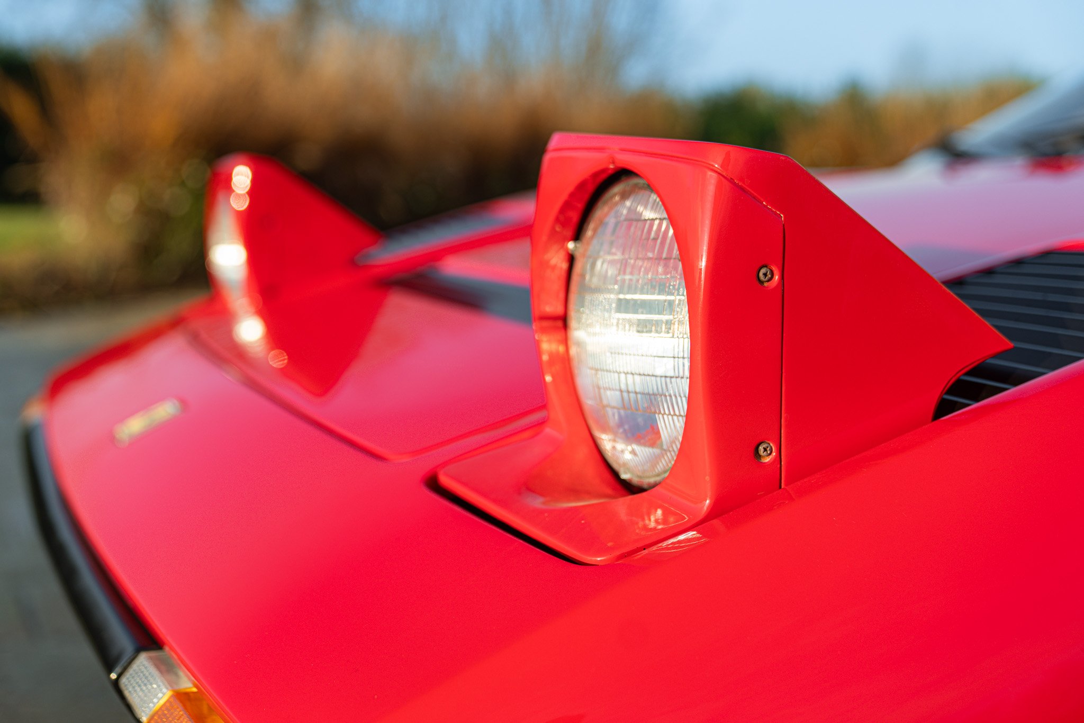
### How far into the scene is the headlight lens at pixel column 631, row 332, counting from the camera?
75.8 cm, roughly.

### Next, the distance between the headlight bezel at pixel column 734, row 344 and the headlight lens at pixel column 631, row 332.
Around 8.2 cm, point to point.

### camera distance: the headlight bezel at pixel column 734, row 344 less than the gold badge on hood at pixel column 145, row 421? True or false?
True

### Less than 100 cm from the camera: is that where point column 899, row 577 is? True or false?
True

